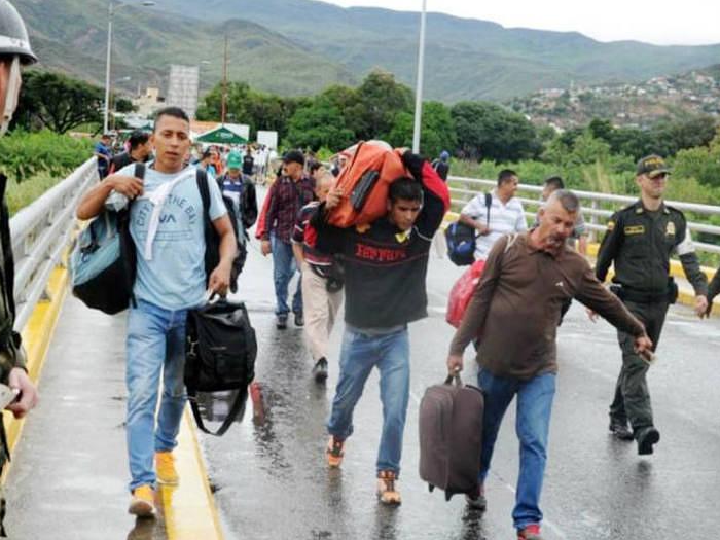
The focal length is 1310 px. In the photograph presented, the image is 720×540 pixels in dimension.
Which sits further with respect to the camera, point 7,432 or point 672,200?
point 672,200

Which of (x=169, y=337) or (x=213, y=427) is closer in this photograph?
(x=169, y=337)

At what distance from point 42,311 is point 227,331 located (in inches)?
214

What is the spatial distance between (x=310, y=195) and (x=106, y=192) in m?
7.22

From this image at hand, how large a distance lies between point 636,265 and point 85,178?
55.5 feet

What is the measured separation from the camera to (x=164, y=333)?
20.8 ft

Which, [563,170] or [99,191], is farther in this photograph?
[563,170]

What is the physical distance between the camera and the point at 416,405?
955 cm

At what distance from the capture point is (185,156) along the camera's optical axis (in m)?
6.54

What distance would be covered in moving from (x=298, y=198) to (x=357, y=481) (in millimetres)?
6366

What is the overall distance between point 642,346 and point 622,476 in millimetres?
1241

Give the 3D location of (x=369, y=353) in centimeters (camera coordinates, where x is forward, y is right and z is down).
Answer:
(708, 5, 45)

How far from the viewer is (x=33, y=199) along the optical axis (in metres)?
18.3

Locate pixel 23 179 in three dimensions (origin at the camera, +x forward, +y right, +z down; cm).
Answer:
(2700, -699, -188)

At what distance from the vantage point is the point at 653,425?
8.96 metres

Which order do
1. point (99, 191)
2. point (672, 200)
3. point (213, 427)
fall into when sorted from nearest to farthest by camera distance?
point (99, 191) < point (213, 427) < point (672, 200)

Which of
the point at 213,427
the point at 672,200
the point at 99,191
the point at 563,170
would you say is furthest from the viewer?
the point at 563,170

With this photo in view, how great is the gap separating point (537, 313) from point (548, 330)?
0.37 feet

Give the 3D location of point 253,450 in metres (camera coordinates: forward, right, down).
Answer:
(7.85, -0.64, 1.08)

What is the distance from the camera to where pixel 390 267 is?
22.8 feet

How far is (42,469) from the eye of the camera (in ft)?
21.4

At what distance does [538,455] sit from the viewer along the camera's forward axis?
250 inches

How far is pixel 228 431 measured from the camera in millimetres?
8280
